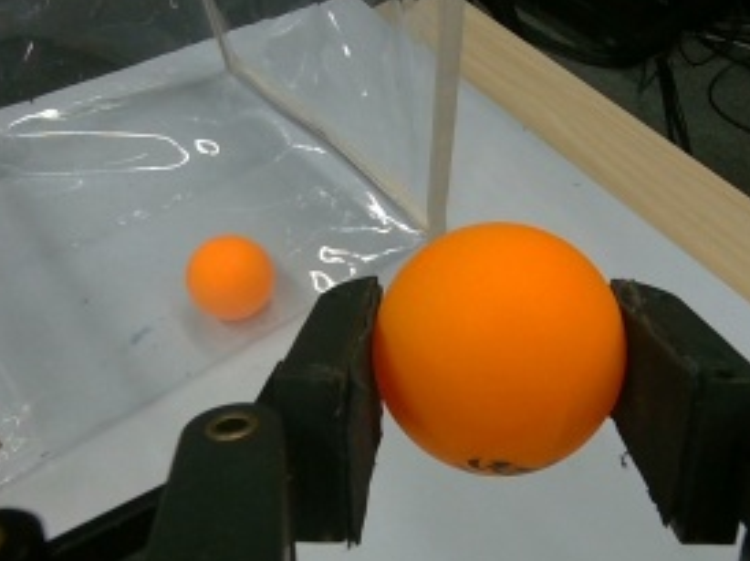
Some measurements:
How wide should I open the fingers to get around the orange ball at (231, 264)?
The span of the orange ball at (231, 264) from edge to edge is 38 mm.

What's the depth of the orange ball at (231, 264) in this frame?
The orange ball at (231, 264) sits 270 mm from the camera.

